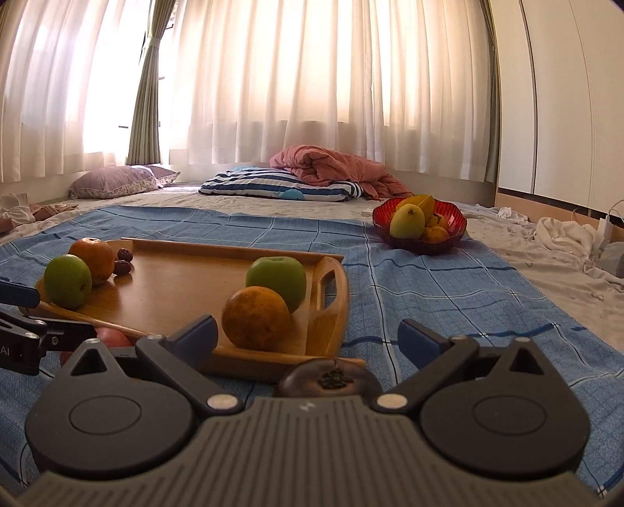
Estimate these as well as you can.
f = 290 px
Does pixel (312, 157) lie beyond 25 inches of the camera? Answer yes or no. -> yes
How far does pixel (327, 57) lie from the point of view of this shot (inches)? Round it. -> 57
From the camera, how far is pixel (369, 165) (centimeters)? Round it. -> 137
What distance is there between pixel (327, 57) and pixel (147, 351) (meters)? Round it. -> 1.82
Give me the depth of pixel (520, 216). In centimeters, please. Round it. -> 108
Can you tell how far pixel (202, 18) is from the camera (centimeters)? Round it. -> 139
